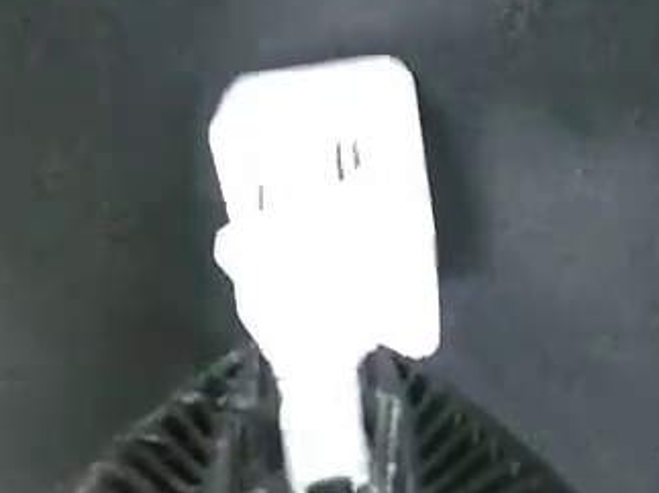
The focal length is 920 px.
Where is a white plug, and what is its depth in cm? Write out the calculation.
Pixel: (319, 153)
Edge pixels: (301, 68), (359, 484)
Size in pixels = sqrt((359 - 301)**2 + (484 - 68)**2) = 420 px
Physical size ~ 6.3 cm
Depth = focal length * physical size / size in pixels = 920 * 6.3 / 420 = 13.8 cm
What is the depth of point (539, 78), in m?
0.149
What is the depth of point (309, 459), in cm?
12.8
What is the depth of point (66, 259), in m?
0.169
